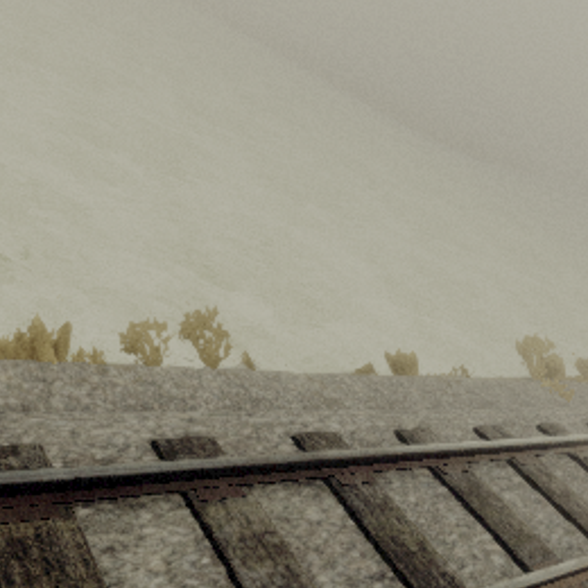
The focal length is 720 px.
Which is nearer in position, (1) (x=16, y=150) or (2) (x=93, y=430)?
(2) (x=93, y=430)

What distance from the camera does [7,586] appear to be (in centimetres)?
387

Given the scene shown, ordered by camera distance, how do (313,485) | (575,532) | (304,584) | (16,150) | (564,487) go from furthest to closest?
1. (16,150)
2. (564,487)
3. (575,532)
4. (313,485)
5. (304,584)

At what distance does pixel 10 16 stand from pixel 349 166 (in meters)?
12.3

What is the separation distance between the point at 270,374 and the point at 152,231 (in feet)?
19.4

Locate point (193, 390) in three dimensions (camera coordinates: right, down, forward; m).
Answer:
(-0.92, 0.89, 6.75)

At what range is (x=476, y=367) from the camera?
13.4m

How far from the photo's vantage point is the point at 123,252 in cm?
1156

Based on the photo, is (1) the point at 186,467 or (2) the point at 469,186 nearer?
(1) the point at 186,467

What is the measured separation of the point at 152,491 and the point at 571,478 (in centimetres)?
546

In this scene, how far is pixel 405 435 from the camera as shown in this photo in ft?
24.1

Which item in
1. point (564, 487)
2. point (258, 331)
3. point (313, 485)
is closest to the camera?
point (313, 485)

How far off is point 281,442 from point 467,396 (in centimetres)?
404

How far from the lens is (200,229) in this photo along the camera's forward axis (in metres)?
13.9

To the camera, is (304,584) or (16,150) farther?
(16,150)

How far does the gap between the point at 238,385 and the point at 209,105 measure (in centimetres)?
1972

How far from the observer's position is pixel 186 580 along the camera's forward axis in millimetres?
4498

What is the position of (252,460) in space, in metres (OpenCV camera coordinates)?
(-0.30, 1.25, 5.49)
